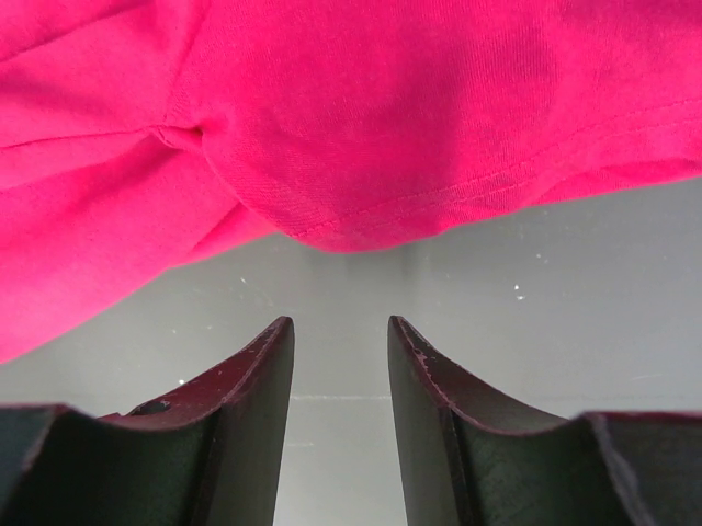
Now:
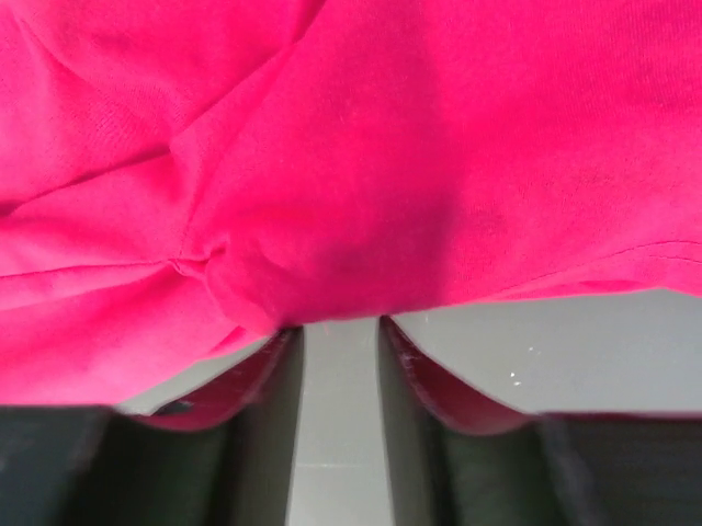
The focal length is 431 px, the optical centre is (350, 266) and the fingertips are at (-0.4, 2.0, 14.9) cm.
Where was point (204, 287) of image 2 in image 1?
[195, 160]
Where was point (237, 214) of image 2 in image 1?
[228, 65]
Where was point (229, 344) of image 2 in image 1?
[217, 238]
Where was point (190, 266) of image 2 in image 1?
[177, 135]
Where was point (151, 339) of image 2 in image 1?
[130, 229]
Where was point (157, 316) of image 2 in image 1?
[139, 199]
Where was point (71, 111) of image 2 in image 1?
out of view
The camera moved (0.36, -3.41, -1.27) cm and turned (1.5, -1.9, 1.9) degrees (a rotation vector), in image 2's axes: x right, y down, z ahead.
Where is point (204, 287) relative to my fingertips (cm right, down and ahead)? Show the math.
Match in image 1: (195, 160)
Lens distortion: small
Without the rotation = (195, 160) rotated by (-1.5, 1.9, -1.9) degrees = (209, 178)
Parallax in y = 178 - 287 = -109 px
Pixels from centre = 178 - 266 = -88 px
Depth = (focal length * move down - pixels from centre * move ahead) / parallax = (431 * (-3.41) - (-88) * (-1.27)) / (-109) = (-1469.71 - 111.76) / (-109) = -1581.47 / (-109) = 14.5 cm
Right of the camera = (x - centre x) * depth / focal length = (204 - 350) * 14.5 / 431 = -4.9 cm
Down from the camera = (y - centre y) * depth / focal length = (287 - 266) * 14.5 / 431 = 0.7 cm
Offset = (right, down, depth) - fingertips = (-4.9, 0.7, 14.5) - (-0.4, 2.0, 14.9) = (-4.5, -1.3, -0.4) cm
If I closed now, would that point be between the fingertips? maybe
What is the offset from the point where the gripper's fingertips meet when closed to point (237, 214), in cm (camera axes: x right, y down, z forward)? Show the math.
Match in image 1: (228, 65)
Lens distortion: small
Without the rotation = (228, 65) rotated by (-1.5, 1.9, -1.9) degrees = (238, 84)
Parallax in y = 84 - 214 = -130 px
Pixels from centre = 84 - 266 = -182 px
Depth = (focal length * move down - pixels from centre * move ahead) / parallax = (431 * (-3.41) - (-182) * (-1.27)) / (-130) = (-1469.71 - 231.14) / (-130) = -1700.85 / (-130) = 13.1 cm
Right of the camera = (x - centre x) * depth / focal length = (237 - 350) * 13.1 / 431 = -3.4 cm
Down from the camera = (y - centre y) * depth / focal length = (214 - 266) * 13.1 / 431 = -1.6 cm
Offset = (right, down, depth) - fingertips = (-3.4, -1.6, 13.1) - (-0.4, 2.0, 14.9) = (-3.0, -3.6, -1.8) cm
If I closed now, would that point be between the fingertips? no
